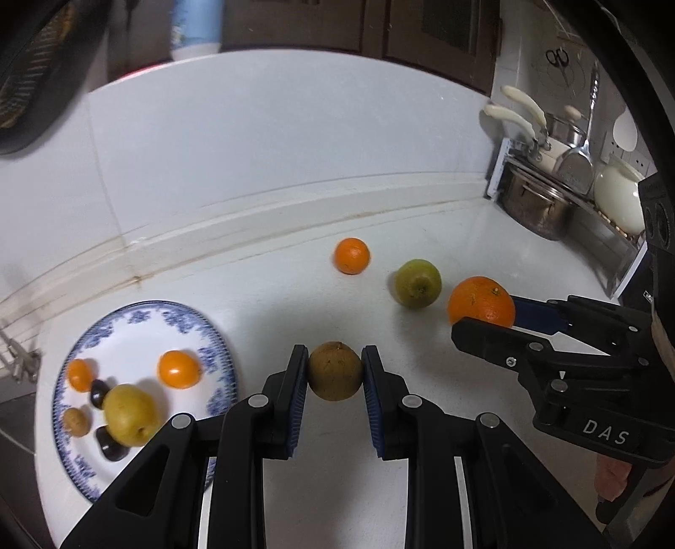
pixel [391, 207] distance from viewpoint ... 41.2 cm
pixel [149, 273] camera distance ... 27.4 cm
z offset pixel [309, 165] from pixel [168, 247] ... 4.2 cm
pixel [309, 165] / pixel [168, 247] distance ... 20.8 cm
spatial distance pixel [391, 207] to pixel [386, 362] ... 28.3 cm
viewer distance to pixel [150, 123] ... 17.8 cm
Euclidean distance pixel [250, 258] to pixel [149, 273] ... 14.0 cm
